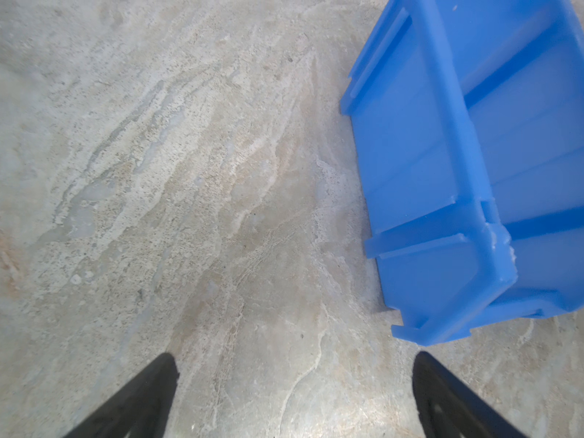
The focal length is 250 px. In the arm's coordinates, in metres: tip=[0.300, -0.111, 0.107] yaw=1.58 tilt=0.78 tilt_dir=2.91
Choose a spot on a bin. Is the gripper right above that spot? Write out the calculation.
Bin: pixel (459, 175)
Where the gripper would land: (263, 334)
Gap right in the picture: about 0.084 m
Gap up in the picture: about 0.079 m
Picture right, in the arm's axes = (cos(yaw), sin(yaw)) = (cos(1.58), sin(1.58)) = (-0.009, 1.000)
Picture up, in the arm's axes = (-sin(yaw), cos(yaw)) = (-1.000, -0.009)
Move = gap right * picture right + gap up * picture up = 0.084 * (-0.009, 1.000) + 0.079 * (-1.000, -0.009) = (-0.080, 0.083) m
Goal = tip + move = (0.300, -0.111) + (-0.080, 0.083) = (0.220, -0.028) m
Distance to move = sqrt((-0.080)^2 + 0.083^2) = 0.115 m
Lined up (within 0.02 m)? 0.115 >= 0.02, so no
